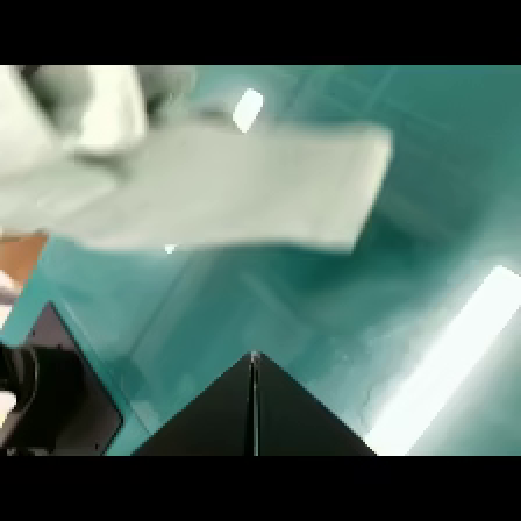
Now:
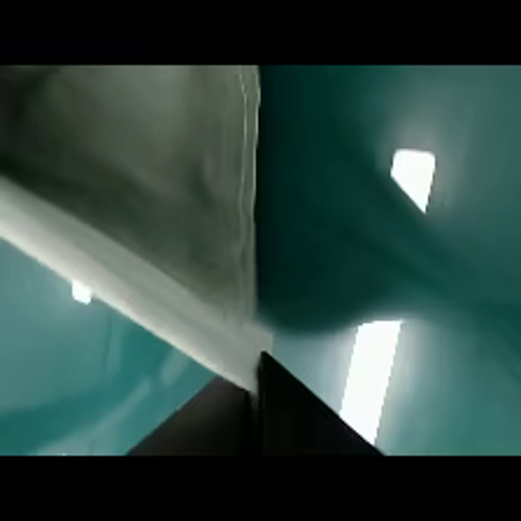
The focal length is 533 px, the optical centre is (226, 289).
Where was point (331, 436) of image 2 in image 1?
on the gripper
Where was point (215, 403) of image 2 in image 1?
on the gripper
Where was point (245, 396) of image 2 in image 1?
on the gripper
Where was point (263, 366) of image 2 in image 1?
on the gripper
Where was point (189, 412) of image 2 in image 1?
on the gripper
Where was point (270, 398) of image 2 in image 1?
on the gripper
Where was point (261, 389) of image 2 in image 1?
on the gripper
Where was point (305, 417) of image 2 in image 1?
on the gripper
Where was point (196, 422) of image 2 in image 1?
on the gripper
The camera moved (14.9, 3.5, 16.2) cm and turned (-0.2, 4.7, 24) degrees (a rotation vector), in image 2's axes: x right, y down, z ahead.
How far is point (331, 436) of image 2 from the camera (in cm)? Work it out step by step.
In image 1: it moves with the camera, so can't triangulate
Depth ≈ 11.0 cm
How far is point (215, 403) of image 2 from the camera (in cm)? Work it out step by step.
In image 1: it moves with the camera, so can't triangulate
Depth ≈ 12.8 cm
